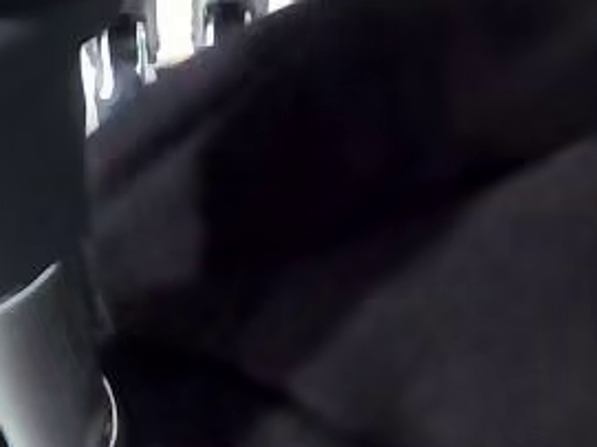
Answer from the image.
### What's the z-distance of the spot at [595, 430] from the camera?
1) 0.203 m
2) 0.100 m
2

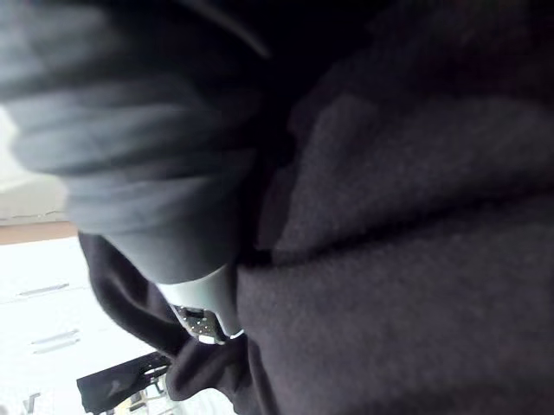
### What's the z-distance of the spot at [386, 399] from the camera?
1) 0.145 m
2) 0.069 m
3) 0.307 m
2

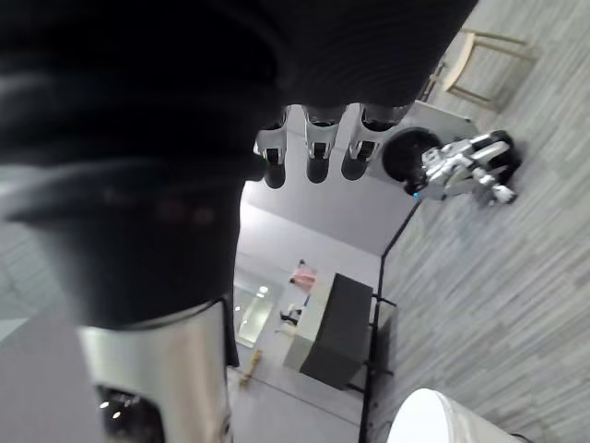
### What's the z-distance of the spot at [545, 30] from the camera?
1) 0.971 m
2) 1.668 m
2

